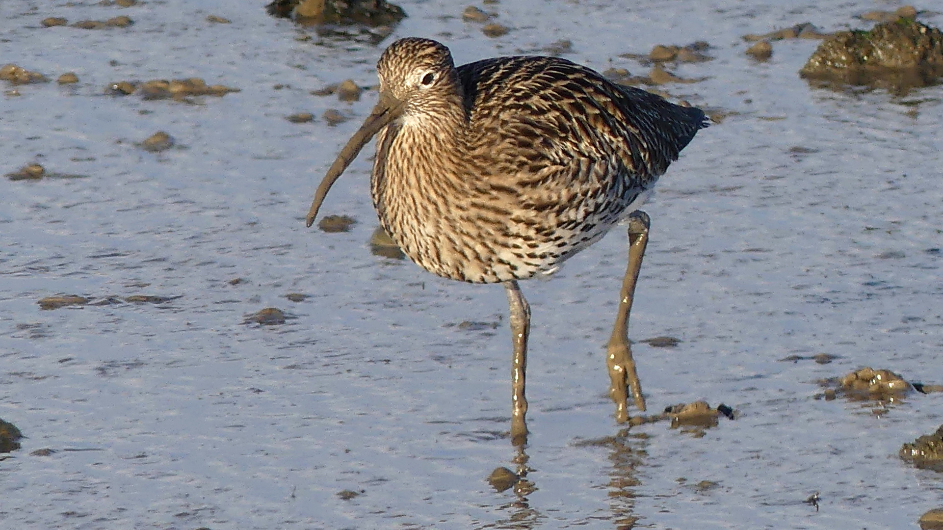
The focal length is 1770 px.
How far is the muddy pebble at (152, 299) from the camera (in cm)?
839.8
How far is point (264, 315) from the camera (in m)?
8.18
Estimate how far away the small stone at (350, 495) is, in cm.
642.2
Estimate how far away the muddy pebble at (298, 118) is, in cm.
1108.6
